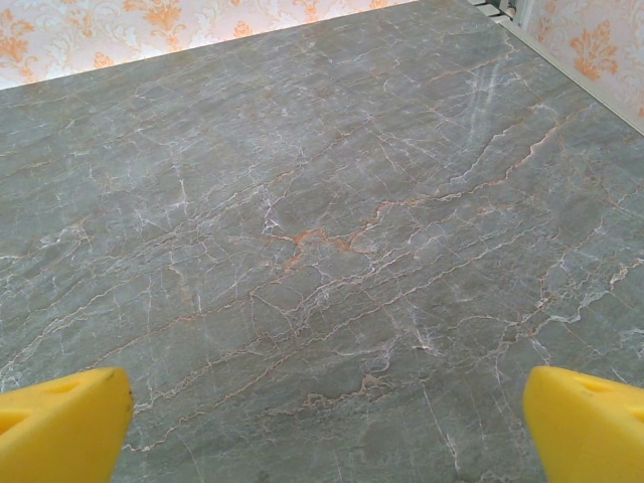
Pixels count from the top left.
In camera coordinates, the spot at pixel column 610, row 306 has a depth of 16.7 cm.
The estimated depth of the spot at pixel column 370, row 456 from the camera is 14.2 cm.
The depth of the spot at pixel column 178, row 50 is 39.0 cm.
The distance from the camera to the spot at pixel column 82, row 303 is 19.8 cm.
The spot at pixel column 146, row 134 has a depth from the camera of 28.7 cm.
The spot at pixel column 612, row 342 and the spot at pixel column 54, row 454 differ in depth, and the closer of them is the spot at pixel column 54, row 454.
